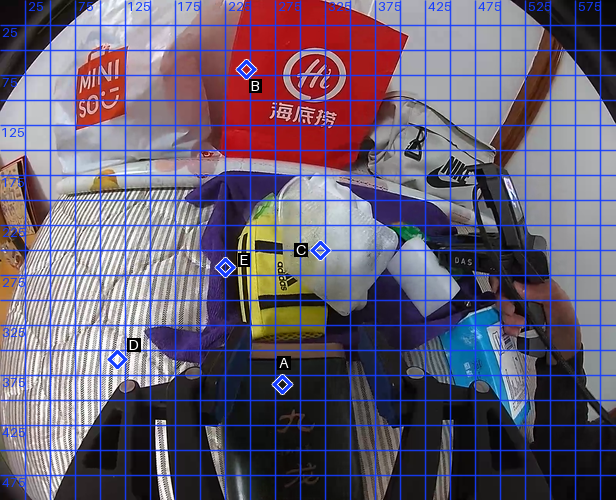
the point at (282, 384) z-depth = 12 cm
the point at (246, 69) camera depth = 22 cm
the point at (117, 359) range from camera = 14 cm
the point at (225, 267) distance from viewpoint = 18 cm
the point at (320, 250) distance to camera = 18 cm
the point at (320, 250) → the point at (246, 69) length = 26 cm
